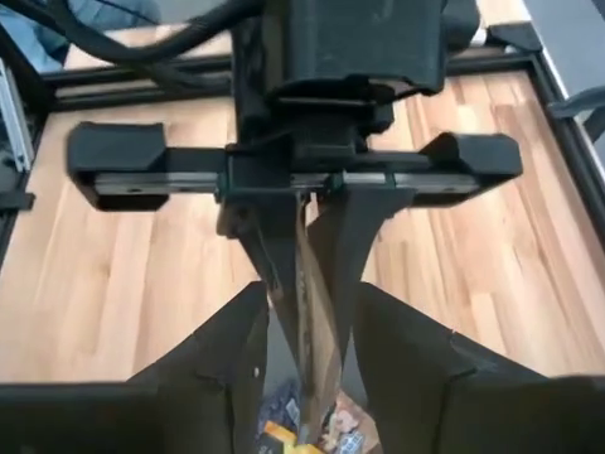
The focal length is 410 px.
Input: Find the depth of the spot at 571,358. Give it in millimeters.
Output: ~422 mm.
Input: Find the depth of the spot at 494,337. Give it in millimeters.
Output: ~434 mm.
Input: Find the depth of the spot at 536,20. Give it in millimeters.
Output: ~1890 mm.
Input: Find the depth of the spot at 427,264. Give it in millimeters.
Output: ~474 mm.
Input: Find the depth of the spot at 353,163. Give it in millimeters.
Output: ~166 mm.
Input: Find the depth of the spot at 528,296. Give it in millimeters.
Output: ~453 mm.
